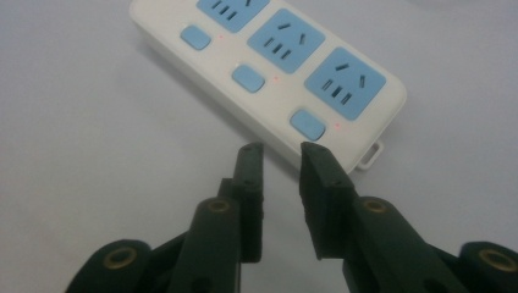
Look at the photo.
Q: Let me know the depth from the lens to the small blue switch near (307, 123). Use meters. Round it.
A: 0.14
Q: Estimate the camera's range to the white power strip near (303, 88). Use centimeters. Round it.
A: 14
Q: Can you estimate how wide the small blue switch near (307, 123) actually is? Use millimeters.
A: 11
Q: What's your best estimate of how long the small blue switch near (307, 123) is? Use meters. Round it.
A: 0.02
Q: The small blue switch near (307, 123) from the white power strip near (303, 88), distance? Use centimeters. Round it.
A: 2
